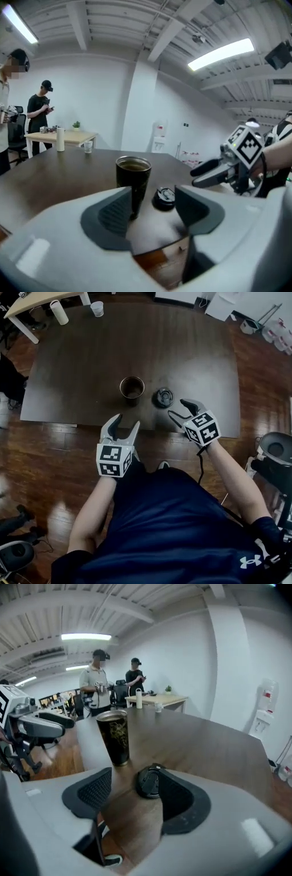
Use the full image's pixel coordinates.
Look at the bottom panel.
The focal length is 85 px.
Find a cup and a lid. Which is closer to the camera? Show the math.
Cup: at (113, 737), depth ≈ 21.7 cm
Lid: at (149, 783), depth ≈ 17.3 cm
Comparison: 17.3 < 21.7
Closer to the camera: lid
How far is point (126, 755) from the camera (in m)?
0.26
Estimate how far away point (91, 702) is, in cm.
115.0
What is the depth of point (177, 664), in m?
1.45
